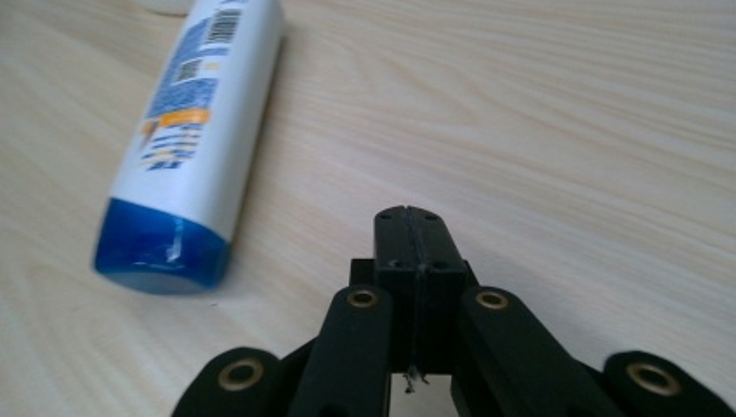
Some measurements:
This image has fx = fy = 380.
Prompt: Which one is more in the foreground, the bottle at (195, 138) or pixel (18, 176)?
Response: the bottle at (195, 138)

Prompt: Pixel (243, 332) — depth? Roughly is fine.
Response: 15 centimeters

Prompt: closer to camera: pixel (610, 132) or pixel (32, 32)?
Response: pixel (610, 132)

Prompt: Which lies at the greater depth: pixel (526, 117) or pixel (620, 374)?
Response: pixel (526, 117)

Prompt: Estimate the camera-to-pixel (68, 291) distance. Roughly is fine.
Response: 17 centimeters

